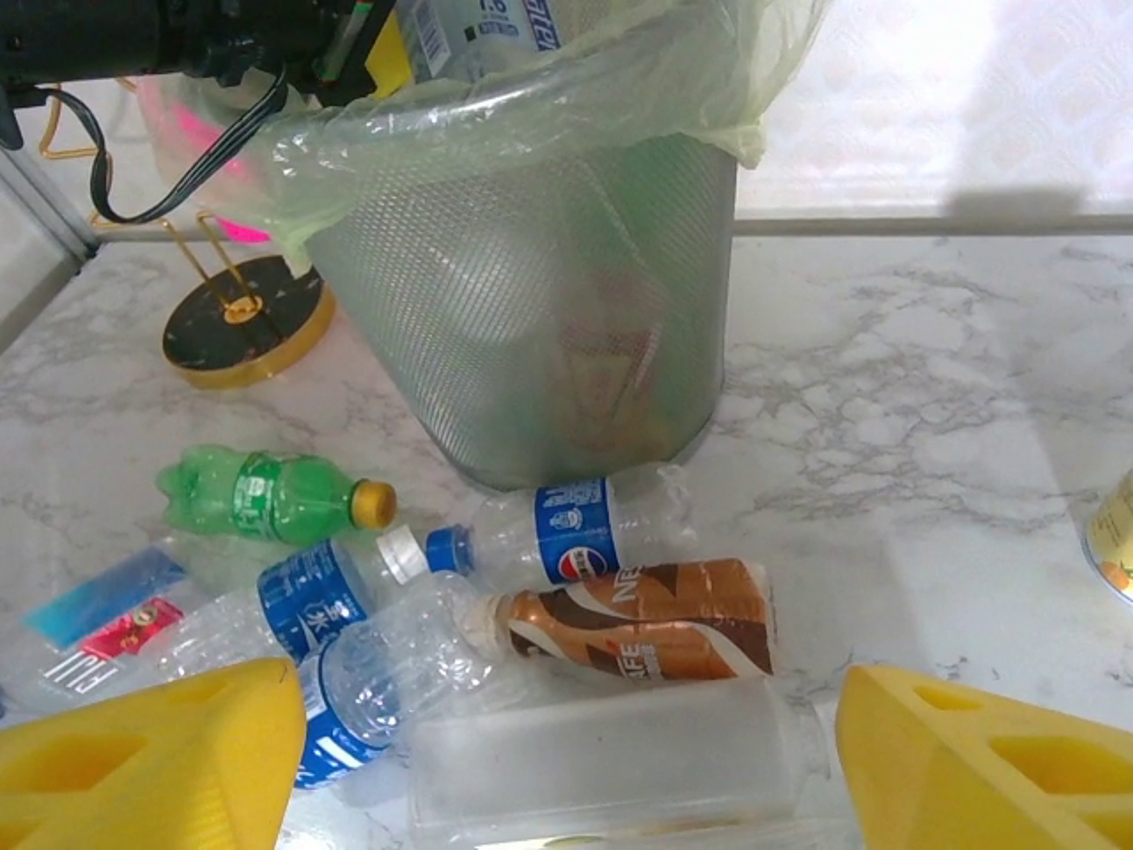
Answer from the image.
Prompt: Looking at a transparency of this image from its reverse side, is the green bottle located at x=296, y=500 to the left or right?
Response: right

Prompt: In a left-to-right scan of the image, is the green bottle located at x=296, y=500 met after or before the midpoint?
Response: before

